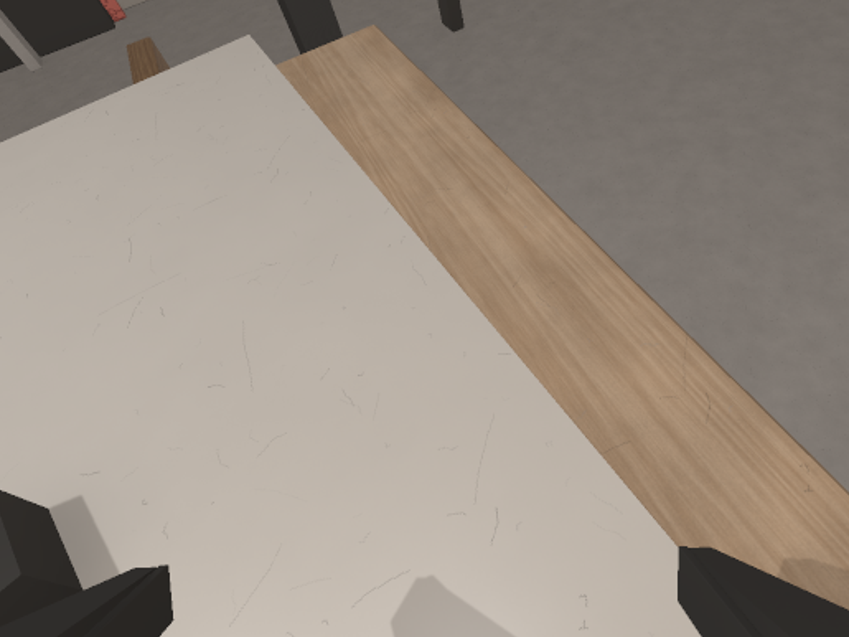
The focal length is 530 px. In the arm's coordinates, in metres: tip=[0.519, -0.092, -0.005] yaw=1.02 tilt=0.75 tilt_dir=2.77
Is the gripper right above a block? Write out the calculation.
Block: at (2, 563)
Where the gripper would land if lowered straight down: (468, 617)
Offset right in the picture ≈ -0.140 m
Offset up in the picture ≈ 0.020 m
Picture right, in the arm's axes = (cos(yaw), sin(yaw)) = (cos(1.02), sin(1.02)) = (0.523, 0.852)
Picture up, in the arm's axes = (-sin(yaw), cos(yaw)) = (-0.852, 0.523)
Move = offset right · picture right + offset up · picture up = -0.140 · (0.523, 0.852) + 0.020 · (-0.852, 0.523) = (-0.090, -0.109) m
Target = tip + move = (0.519, -0.092) + (-0.090, -0.109) = (0.429, -0.201) m
Distance to move = √((-0.090)² + (-0.109)²) = 0.141 m
Lined up (within 0.02 m)? 0.141 ≥ 0.02, so no
